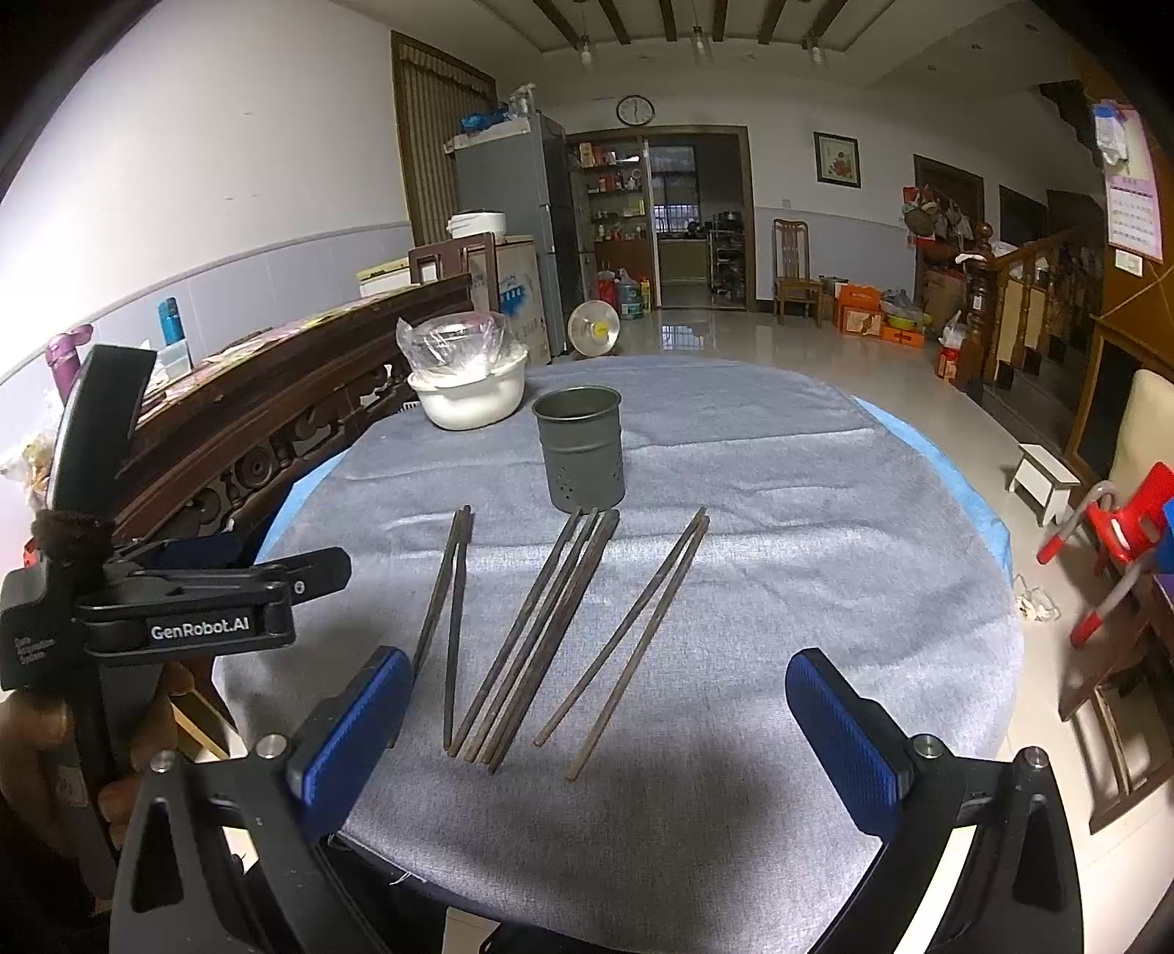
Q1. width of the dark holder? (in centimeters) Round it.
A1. Around 7 cm.

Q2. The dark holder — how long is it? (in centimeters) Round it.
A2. Around 12 cm.

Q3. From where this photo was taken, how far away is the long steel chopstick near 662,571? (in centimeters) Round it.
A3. Around 36 cm.

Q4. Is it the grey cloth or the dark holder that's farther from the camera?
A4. The dark holder.

